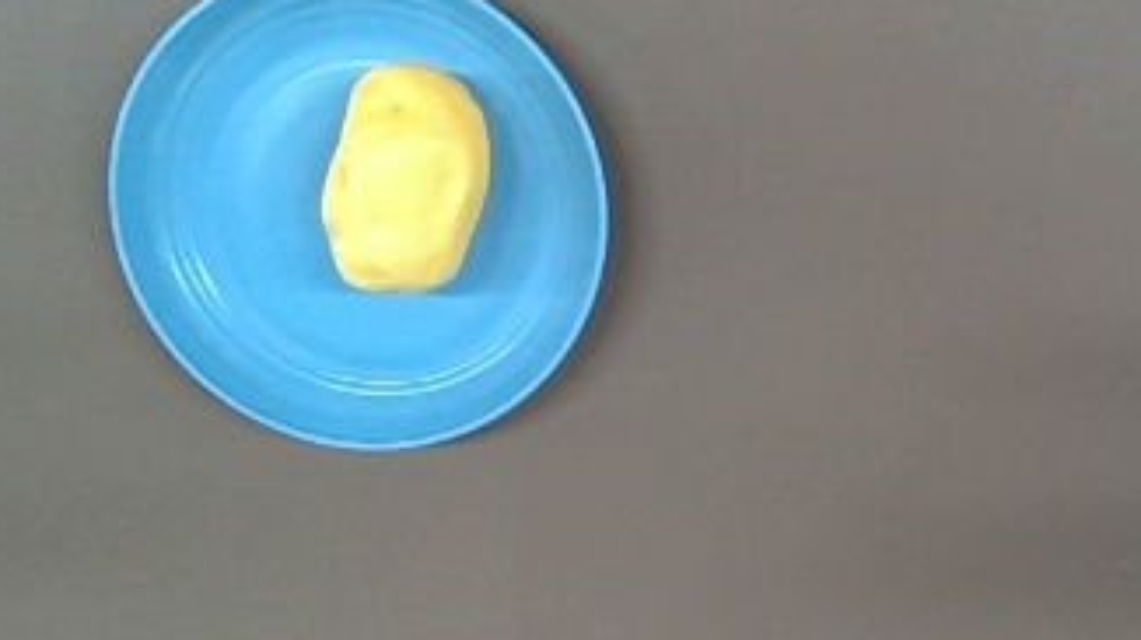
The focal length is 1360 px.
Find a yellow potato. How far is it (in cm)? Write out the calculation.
Pixel: (407, 173)
Edges: (374, 288), (441, 75)
Apparent size = √((441 − 374)² + (288 − 75)²) = 223 px
Actual size ≈ 8.6 cm
Distance = focal length × actual size / apparent size = 1360 × 8.6 / 223 = 52.4 cm
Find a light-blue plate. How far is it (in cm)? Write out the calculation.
Pixel: (229, 120)
Edges: (110, 204), (607, 204)
Apparent size = 607 − 110 = 497 px
Actual size ≈ 20.1 cm
Distance = focal length × actual size / apparent size = 1360 × 20.1 / 497 = 55.0 cm
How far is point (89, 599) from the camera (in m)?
0.607
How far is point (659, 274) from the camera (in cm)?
57.3
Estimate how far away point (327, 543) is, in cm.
60.2
